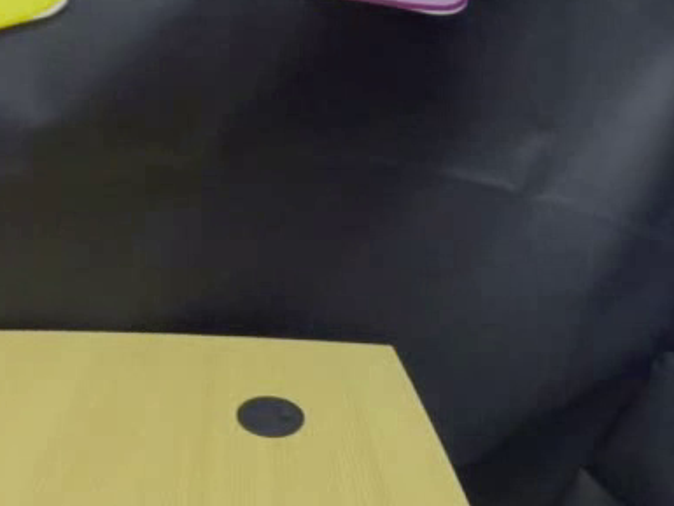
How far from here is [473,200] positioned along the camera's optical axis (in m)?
0.617

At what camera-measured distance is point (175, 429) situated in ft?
1.382

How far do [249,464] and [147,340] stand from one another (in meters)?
0.231

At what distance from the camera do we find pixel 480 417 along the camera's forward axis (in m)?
0.706

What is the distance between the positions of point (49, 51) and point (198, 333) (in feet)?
1.298

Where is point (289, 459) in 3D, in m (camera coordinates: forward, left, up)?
(0.402, 0.034, -0.173)

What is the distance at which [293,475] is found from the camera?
0.384m

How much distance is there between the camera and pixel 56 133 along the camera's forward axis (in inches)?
21.37

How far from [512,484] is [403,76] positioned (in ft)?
2.081

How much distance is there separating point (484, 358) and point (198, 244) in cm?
36.3

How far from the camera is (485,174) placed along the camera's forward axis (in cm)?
61.0

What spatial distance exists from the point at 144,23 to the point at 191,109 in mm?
118

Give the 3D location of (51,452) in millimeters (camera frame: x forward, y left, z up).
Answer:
(371, 216, -159)

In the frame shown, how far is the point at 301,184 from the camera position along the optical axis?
1.942ft

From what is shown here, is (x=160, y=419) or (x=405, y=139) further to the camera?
(x=405, y=139)

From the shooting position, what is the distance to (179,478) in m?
0.364

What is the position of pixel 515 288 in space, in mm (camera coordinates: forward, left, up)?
(652, -206, -34)

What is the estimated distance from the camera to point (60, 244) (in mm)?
579

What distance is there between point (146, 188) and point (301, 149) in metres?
0.162

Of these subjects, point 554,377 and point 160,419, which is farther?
point 554,377
